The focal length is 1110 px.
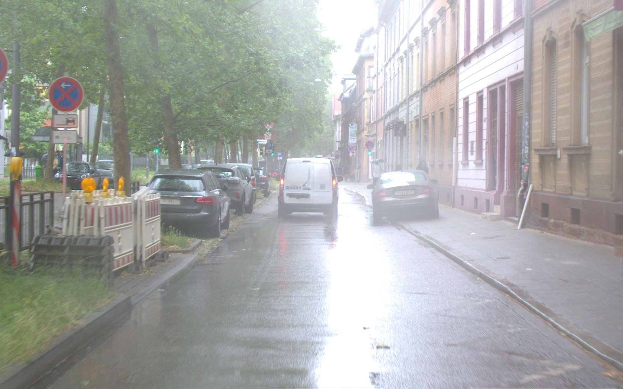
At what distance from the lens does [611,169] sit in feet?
60.4

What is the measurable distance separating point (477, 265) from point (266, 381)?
891 centimetres

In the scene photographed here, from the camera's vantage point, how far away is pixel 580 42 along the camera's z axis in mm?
20571

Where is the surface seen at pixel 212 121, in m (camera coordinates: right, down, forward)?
(-2.82, -2.01, 32.33)

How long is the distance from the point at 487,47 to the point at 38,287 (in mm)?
22760

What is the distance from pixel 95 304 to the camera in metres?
11.1

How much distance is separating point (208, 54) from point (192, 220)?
10.5m

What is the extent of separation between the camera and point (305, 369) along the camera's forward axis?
337 inches

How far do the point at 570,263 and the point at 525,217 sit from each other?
34.9ft

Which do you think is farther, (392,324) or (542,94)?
(542,94)

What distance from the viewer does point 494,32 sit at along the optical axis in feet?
102

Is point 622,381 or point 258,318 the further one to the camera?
point 258,318

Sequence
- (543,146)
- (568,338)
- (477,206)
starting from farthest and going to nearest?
1. (477,206)
2. (543,146)
3. (568,338)

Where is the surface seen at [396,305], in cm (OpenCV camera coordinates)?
(96, 128, 1240)

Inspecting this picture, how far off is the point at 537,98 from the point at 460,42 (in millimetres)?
14712

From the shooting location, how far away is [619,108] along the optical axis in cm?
1800

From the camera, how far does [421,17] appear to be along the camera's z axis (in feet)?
176

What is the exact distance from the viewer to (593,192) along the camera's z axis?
64.5ft

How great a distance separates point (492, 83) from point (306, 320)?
2136cm

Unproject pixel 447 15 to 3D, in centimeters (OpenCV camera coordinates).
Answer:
(527, -664, 4239)

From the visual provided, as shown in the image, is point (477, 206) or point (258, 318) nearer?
point (258, 318)

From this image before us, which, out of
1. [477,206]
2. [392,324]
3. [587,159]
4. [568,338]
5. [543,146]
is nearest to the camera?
[568,338]

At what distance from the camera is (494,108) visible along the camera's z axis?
30.9m
